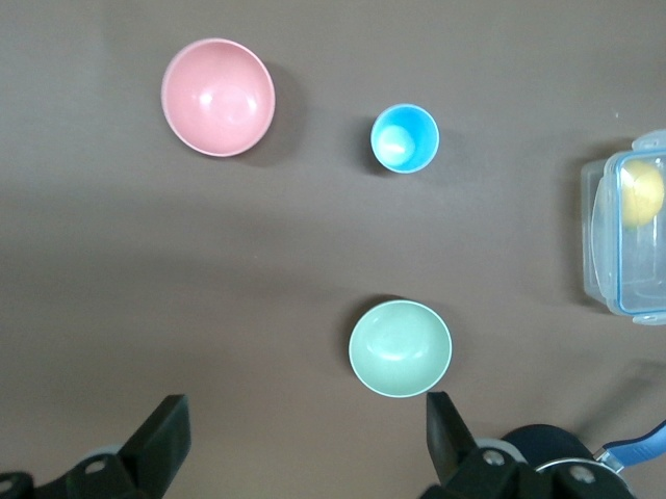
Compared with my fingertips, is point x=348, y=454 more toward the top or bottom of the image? bottom
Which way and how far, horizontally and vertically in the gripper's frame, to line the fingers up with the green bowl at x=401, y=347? right by 10.8 cm, down by 12.5 cm
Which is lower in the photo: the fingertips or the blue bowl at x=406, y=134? the fingertips
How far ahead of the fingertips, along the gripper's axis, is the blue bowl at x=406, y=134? 38.0 cm
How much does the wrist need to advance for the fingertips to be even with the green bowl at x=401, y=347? 39.8 cm
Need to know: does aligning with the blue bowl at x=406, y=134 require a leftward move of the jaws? no
